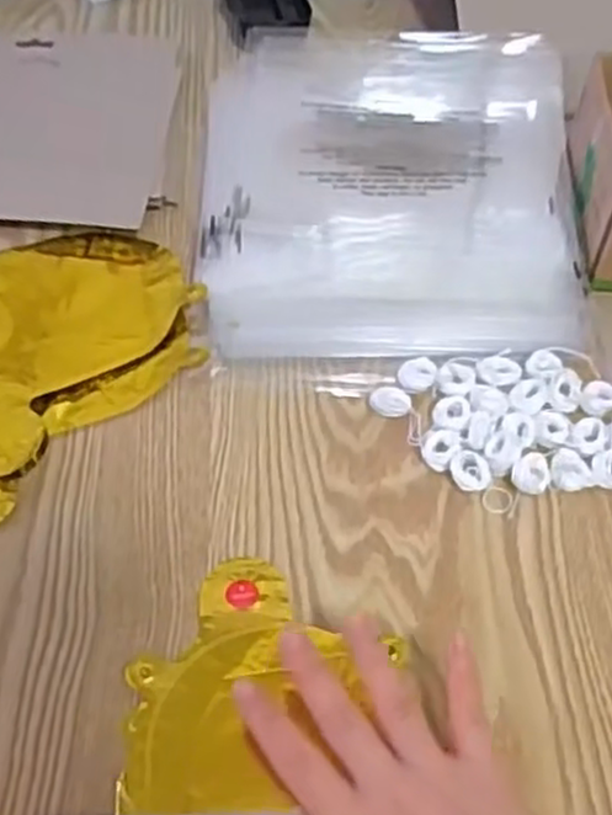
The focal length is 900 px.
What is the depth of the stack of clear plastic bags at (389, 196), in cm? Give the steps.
Endpoints: (200, 203), (569, 201)
Actual span ≈ 22.7 cm
Span in pixels = √((569 − 200)² + (203 − 201)²) = 369 px
Depth = focal length × actual span ÷ span in pixels = 900 × 22.7 ÷ 369 = 55.4 cm
